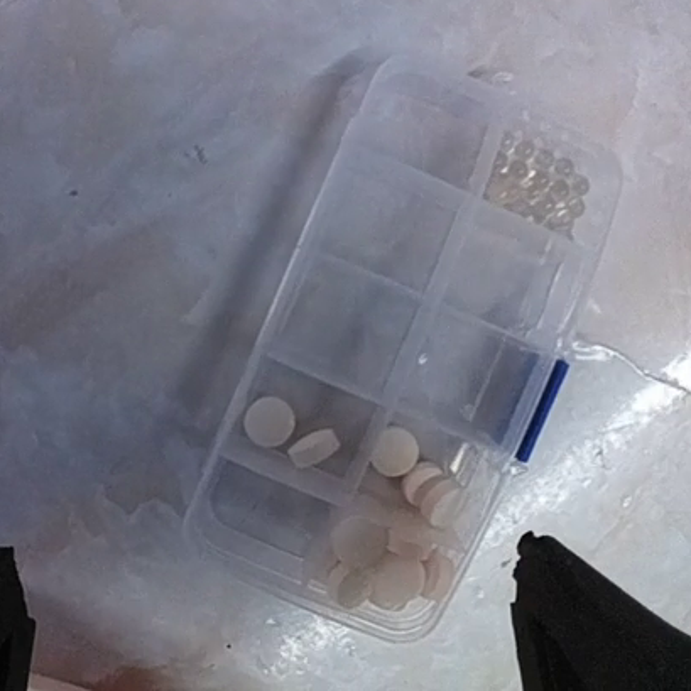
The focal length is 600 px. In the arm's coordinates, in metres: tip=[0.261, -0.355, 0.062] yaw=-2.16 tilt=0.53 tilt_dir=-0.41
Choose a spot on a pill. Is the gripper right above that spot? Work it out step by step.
Pill: at (269, 419)
Going straight down, the gripper lands at: (290, 496)
Offset right in the picture ≈ -0.004 m
Offset up in the picture ≈ 0.021 m
Picture right, in the arm's axes = (cos(yaw), sin(yaw)) = (cos(-2.16), sin(-2.16)) = (-0.556, -0.831)
Picture up, in the arm's axes = (-sin(yaw), cos(yaw)) = (0.831, -0.556)
Move = offset right × picture right + offset up × picture up = -0.004 × (-0.556, -0.831) + 0.021 × (0.831, -0.556) = (0.020, -0.008) m
Target = tip + move = (0.261, -0.355) + (0.020, -0.008) = (0.281, -0.363) m
Length of the move = √(0.020² + (-0.008)²) = 0.022 m
Lined up (within 0.02 m)? 0.022 ≥ 0.02, so no
